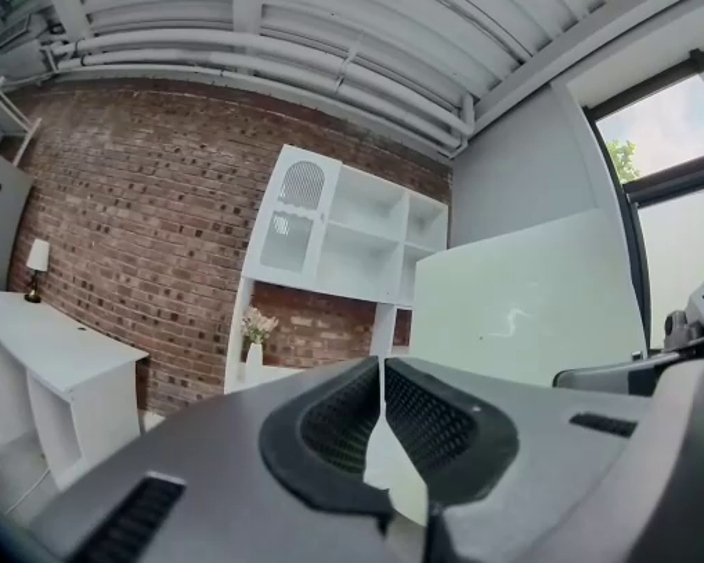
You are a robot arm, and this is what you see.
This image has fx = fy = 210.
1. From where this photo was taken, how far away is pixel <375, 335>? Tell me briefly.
The camera sees pixel <375, 335> at a depth of 1186 millimeters.
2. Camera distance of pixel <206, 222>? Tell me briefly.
The range from the camera to pixel <206, 222> is 1075 millimeters.
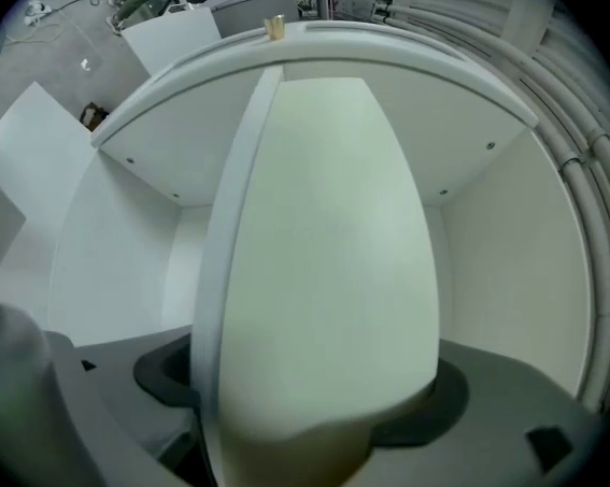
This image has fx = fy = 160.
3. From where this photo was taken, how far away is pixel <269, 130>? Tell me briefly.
The camera sees pixel <269, 130> at a depth of 79 millimeters.
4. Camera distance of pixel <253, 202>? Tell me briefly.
The range from the camera to pixel <253, 202> is 71 millimeters.
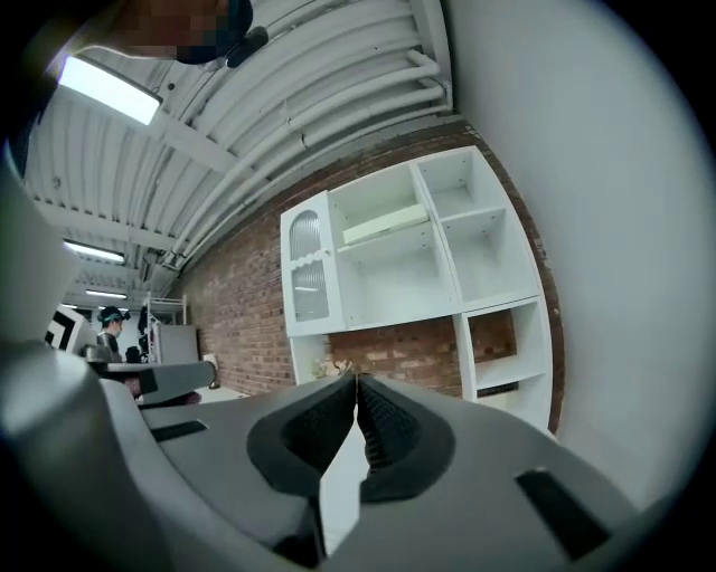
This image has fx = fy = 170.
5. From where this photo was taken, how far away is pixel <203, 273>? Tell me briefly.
The camera sees pixel <203, 273> at a depth of 1905 millimeters.
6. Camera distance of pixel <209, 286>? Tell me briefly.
The range from the camera to pixel <209, 286> is 1749 millimeters.
